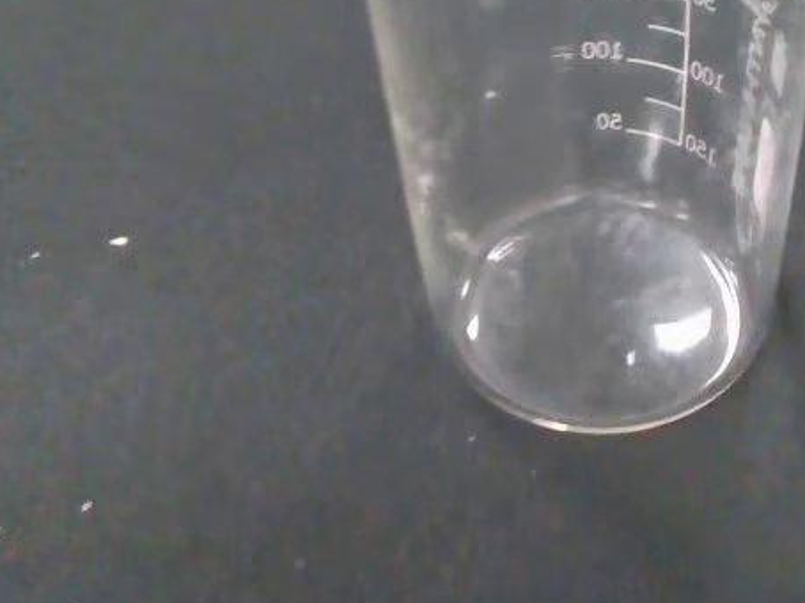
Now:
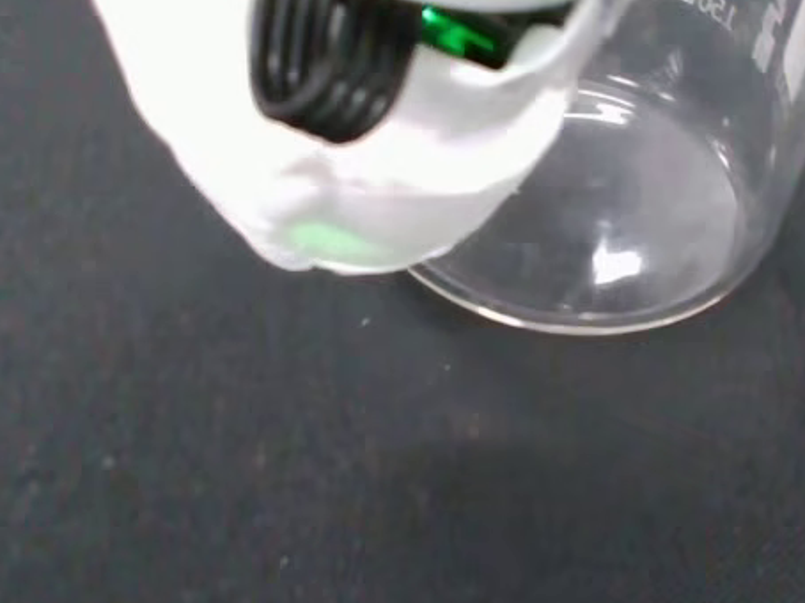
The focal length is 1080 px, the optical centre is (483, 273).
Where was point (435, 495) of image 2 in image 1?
[530, 576]
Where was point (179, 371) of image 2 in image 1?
[341, 491]
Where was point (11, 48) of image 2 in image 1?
[195, 235]
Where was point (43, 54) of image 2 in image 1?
[218, 237]
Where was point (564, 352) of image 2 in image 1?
[624, 453]
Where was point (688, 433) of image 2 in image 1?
[721, 514]
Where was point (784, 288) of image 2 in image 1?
[800, 384]
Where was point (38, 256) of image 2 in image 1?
[233, 407]
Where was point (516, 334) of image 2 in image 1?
[587, 441]
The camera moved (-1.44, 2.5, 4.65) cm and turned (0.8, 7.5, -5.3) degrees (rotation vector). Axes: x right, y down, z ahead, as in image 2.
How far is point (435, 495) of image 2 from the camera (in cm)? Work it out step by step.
Match in image 1: (530, 576)
Lens distortion: small
With the camera's turn undone = (530, 576) rotated by (-0.8, -7.5, 5.3) degrees = (359, 590)
Disparity in y = 590 - 495 = 95 px
Pixels from centre = 590 - 273 = 317 px
Depth = (focal length × move down - pixels from centre × move ahead) / disparity = (1080 × 2.5 - 317 × 4.65) / 95 = (2700 - 1474.05) / 95 = 1225.95 / 95 = 12.9 cm
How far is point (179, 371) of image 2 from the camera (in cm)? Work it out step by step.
Match in image 1: (341, 491)
Lens distortion: small
With the camera's turn undone = (341, 491) rotated by (-0.8, -7.5, 5.3) degrees = (172, 492)
Disparity in y = 492 - 371 = 121 px
Pixels from centre = 492 - 273 = 219 px
Depth = (focal length × move down - pixels from centre × move ahead) / disparity = (1080 × 2.5 - 219 × 4.65) / 121 = (2700 - 1018.35) / 121 = 1681.65 / 121 = 13.9 cm
